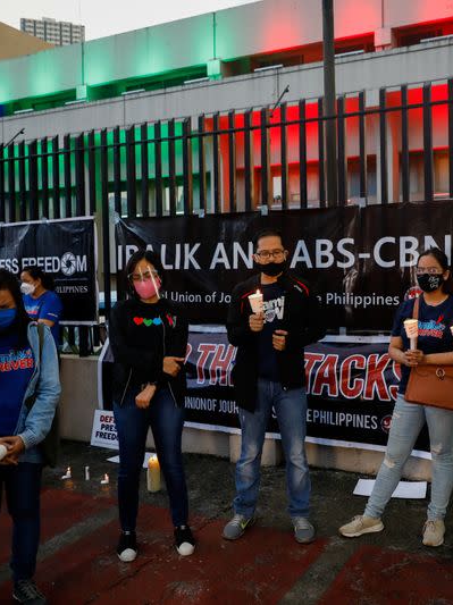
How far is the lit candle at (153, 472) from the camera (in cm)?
525.4
